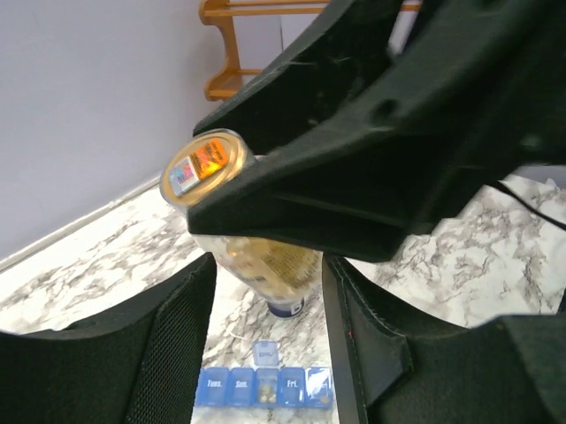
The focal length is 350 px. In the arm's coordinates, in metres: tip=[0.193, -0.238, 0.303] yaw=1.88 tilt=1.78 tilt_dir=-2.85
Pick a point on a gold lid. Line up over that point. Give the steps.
Gold lid: pixel (187, 181)
Where the gripper would land: (269, 259)
Offset right in the image ≈ -0.027 m
Offset up in the image ≈ 0.007 m
Image right, in the arm's axes = (cos(yaw), sin(yaw)) = (cos(1.88), sin(1.88)) = (-0.304, 0.953)
Image up, in the arm's axes = (-sin(yaw), cos(yaw)) = (-0.953, -0.304)
Move = offset right * image right + offset up * image up = -0.027 * (-0.304, 0.953) + 0.007 * (-0.953, -0.304) = (0.002, -0.028) m
New position = tip + move = (0.193, -0.238) + (0.002, -0.028) = (0.195, -0.266) m
Distance to move = sqrt(0.002^2 + (-0.028)^2) = 0.028 m
Lined up already (within 0.02 m)? 0.028 >= 0.02, so no
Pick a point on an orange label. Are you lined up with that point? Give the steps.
Orange label: pixel (209, 158)
Where the gripper would land: (269, 259)
Offset right in the image ≈ -0.020 m
Offset up in the image ≈ 0.016 m
Image right, in the arm's axes = (cos(yaw), sin(yaw)) = (cos(1.88), sin(1.88)) = (-0.304, 0.953)
Image up, in the arm's axes = (-sin(yaw), cos(yaw)) = (-0.953, -0.304)
Move = offset right * image right + offset up * image up = -0.020 * (-0.304, 0.953) + 0.016 * (-0.953, -0.304) = (-0.009, -0.024) m
New position = tip + move = (0.193, -0.238) + (-0.009, -0.024) = (0.184, -0.262) m
Distance to move = sqrt((-0.009)^2 + (-0.024)^2) = 0.026 m
Lined up (within 0.02 m)? 0.026 >= 0.02, so no
